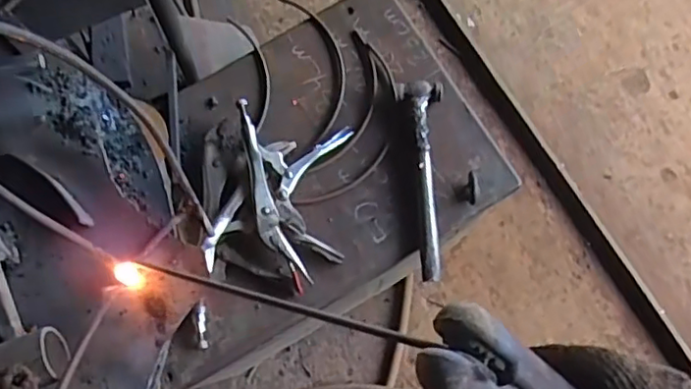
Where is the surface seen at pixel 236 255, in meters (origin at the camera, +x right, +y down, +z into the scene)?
(-0.127, 0.071, 0.722)

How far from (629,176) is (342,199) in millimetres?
837

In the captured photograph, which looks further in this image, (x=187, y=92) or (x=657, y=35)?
(x=657, y=35)

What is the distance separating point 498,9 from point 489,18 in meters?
0.04

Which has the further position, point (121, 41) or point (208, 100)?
point (121, 41)

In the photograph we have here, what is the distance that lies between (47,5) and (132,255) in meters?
0.25

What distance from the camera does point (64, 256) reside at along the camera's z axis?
1.331ft

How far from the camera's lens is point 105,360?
1.254ft

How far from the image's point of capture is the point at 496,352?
0.25 meters

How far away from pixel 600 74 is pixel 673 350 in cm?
61.5

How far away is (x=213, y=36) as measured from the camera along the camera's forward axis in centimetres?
121.5

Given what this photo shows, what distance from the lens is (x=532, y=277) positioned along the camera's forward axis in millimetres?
1242

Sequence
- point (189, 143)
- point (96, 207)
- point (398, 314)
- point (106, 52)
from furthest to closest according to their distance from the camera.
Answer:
point (398, 314), point (106, 52), point (189, 143), point (96, 207)

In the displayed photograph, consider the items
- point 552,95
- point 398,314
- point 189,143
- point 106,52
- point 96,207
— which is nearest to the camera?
point 96,207

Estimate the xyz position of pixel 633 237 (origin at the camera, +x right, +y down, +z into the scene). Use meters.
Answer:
(0.582, 0.086, 1.256)

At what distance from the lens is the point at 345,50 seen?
2.607ft

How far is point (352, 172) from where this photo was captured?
29.89 inches

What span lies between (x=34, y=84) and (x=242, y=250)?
0.35m

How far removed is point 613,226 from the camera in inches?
49.60

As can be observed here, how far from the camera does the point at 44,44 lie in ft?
0.95

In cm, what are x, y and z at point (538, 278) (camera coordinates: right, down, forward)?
(38.5, 16.7, 124.0)

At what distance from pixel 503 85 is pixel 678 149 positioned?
402mm

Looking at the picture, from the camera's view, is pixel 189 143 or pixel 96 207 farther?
pixel 189 143
